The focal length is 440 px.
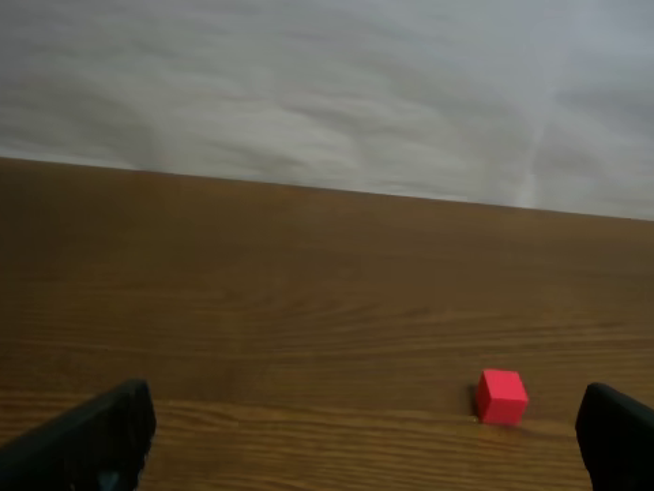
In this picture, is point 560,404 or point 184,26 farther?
point 184,26

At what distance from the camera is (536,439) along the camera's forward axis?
29.4 cm

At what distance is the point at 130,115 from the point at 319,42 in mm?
266

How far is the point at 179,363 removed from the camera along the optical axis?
0.34 metres

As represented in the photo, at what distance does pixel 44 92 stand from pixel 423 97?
1.593 ft

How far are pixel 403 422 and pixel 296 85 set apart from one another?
0.43 meters

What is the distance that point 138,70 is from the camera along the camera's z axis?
0.57 meters

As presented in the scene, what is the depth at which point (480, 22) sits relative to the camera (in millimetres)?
519

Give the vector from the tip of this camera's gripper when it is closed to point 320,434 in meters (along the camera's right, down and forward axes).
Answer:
(-0.011, 0.088, 0.193)

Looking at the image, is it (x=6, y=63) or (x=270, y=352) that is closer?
(x=270, y=352)

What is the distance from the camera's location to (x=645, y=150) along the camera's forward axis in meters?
0.58

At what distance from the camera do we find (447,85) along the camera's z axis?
558mm

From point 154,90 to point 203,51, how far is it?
8.4cm

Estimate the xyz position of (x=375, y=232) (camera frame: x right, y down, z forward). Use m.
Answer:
(0.060, -0.016, 0.531)

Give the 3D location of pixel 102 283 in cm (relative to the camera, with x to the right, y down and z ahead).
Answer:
(-20.0, 3.4, 41.2)

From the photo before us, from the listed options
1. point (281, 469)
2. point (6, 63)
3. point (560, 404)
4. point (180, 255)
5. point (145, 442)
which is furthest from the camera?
point (6, 63)

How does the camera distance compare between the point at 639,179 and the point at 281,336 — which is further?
the point at 639,179

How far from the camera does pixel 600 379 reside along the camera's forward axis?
34.4cm

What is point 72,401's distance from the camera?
301mm

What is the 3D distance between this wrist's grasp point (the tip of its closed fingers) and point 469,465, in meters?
0.22

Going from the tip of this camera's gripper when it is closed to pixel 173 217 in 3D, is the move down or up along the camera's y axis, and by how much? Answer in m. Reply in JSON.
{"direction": "up", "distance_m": 0.068}

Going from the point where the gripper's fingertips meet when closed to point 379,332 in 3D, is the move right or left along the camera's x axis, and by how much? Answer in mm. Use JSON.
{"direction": "right", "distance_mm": 38}

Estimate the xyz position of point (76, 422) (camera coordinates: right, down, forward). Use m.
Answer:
(-0.043, 0.031, 0.080)

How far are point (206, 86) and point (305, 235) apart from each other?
0.24 m

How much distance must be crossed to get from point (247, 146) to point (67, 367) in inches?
14.60

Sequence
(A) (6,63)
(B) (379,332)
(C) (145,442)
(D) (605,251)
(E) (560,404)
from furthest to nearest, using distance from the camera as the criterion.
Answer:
(A) (6,63) → (D) (605,251) → (B) (379,332) → (E) (560,404) → (C) (145,442)

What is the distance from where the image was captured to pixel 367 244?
0.51 meters
